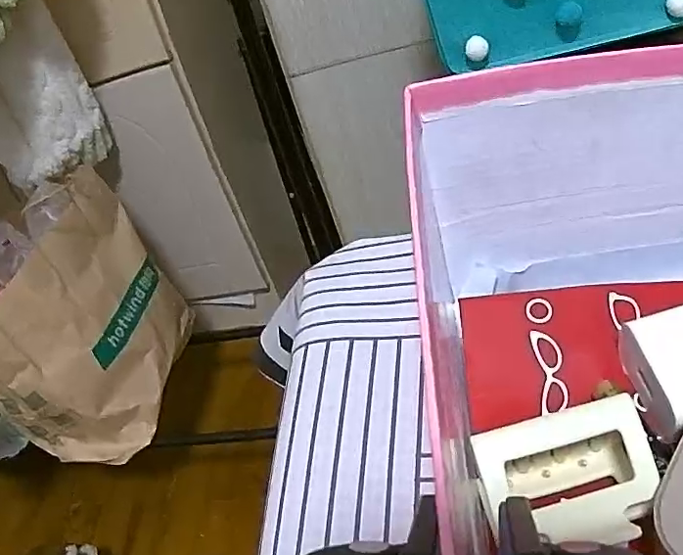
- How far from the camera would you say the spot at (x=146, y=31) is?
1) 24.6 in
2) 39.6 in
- 2
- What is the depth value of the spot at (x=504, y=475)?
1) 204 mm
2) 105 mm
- 1
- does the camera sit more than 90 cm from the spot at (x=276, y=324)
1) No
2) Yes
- 1
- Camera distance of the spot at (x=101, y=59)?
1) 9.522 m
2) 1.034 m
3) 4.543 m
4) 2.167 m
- 2
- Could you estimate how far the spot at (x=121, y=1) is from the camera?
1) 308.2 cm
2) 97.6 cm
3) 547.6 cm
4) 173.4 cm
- 2
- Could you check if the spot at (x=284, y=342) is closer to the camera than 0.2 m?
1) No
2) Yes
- 1
